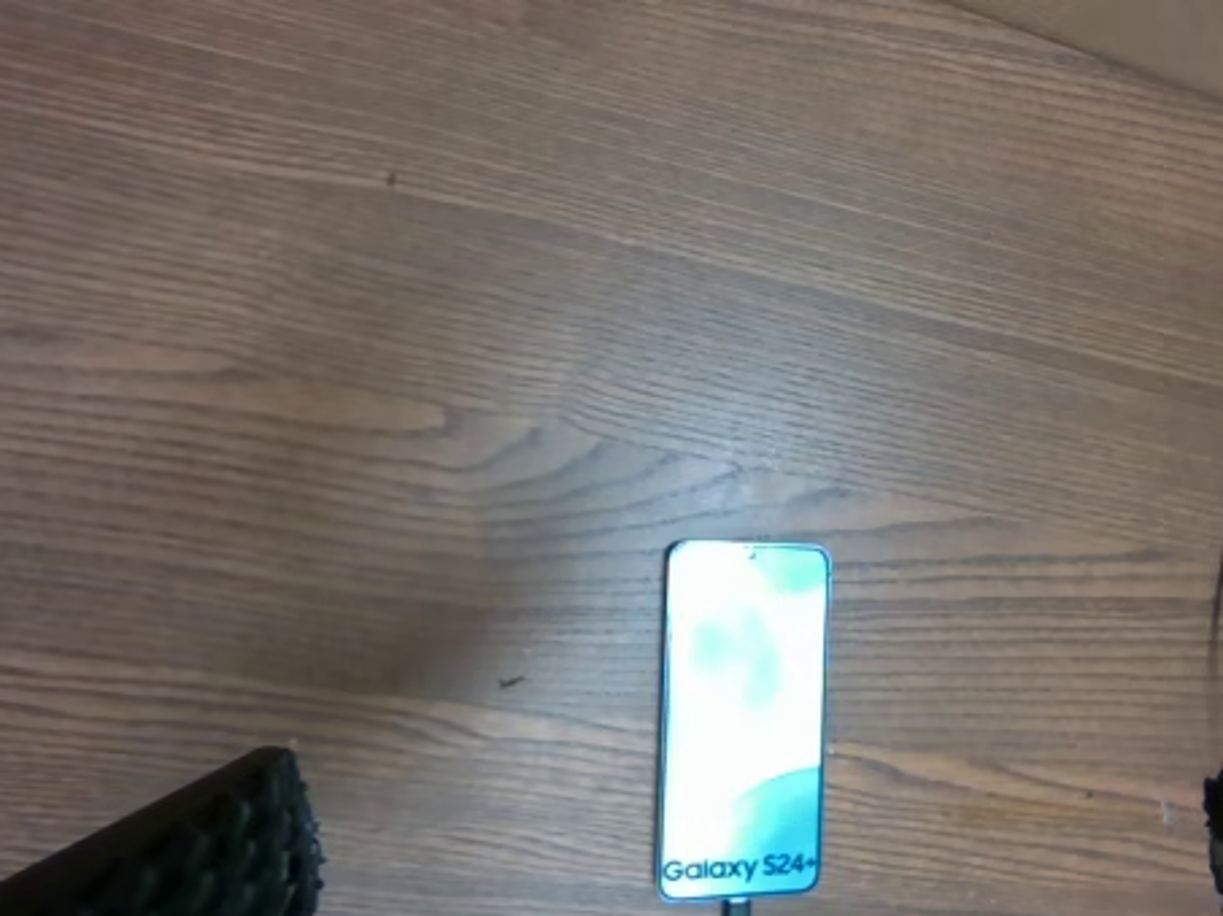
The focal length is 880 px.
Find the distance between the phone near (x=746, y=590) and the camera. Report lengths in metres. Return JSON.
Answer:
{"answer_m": 0.392}
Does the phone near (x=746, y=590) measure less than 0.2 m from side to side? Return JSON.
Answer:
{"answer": true}
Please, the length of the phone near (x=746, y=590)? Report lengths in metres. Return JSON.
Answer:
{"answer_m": 0.155}
